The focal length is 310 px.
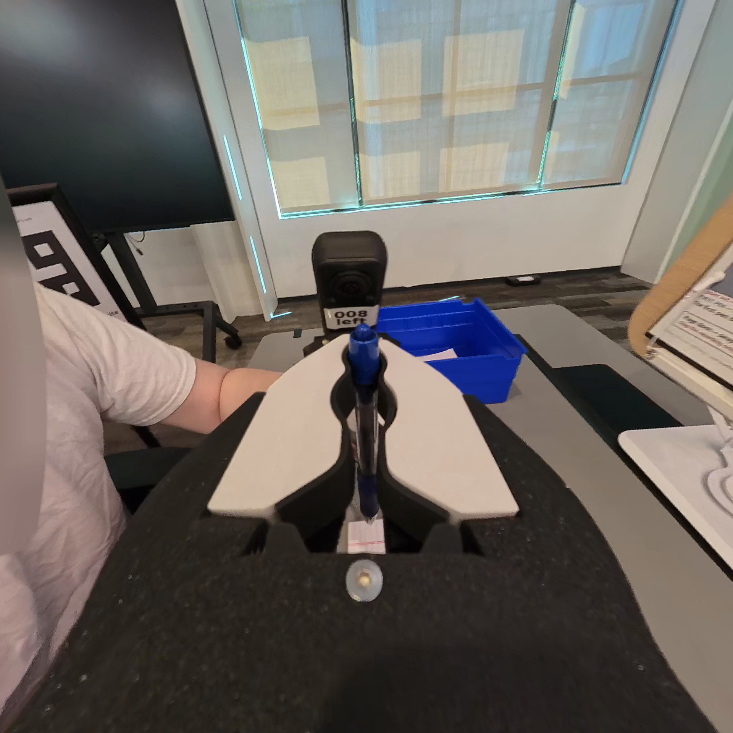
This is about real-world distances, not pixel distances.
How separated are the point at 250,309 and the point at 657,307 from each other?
2860mm

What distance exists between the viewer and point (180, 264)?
2.76 metres

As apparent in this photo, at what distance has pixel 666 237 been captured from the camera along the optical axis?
2512 millimetres

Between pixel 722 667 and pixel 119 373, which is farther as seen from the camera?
pixel 119 373

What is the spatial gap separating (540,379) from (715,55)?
333.1 cm

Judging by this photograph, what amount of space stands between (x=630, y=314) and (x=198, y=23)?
134.04 inches

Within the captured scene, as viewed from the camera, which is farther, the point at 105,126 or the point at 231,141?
the point at 231,141

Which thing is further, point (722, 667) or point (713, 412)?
point (713, 412)

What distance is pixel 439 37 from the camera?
7.013 feet

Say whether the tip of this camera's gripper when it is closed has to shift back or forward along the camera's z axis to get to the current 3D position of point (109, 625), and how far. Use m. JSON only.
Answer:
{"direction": "back", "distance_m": 0.096}

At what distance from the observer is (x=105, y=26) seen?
1.11 m

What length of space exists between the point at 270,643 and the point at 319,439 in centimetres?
4.1

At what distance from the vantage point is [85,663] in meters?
0.04

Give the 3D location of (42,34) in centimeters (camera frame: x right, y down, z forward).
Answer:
(-116.1, -119.0, 110.4)

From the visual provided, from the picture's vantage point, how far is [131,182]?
1.36m

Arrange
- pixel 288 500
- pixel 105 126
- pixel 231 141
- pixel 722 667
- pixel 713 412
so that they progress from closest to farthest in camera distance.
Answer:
pixel 288 500, pixel 722 667, pixel 713 412, pixel 105 126, pixel 231 141

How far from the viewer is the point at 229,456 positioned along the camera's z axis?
7.3cm

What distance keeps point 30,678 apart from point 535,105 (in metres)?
3.48

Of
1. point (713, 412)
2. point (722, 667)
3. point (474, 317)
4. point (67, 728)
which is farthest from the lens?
point (474, 317)

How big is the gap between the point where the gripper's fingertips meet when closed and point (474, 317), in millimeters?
523

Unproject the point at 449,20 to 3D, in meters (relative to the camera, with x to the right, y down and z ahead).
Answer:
(0.566, -2.361, 2.096)

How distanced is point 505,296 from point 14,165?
3.06m

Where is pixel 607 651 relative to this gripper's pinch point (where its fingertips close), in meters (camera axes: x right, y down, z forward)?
(0.034, 0.049, -0.100)

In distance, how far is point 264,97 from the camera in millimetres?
2253

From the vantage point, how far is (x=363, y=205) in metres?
2.66

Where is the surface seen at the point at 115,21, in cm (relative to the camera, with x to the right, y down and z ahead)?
(-90.2, -123.9, 110.5)

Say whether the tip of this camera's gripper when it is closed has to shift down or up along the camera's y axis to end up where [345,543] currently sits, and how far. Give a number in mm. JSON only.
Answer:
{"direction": "down", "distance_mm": 202}
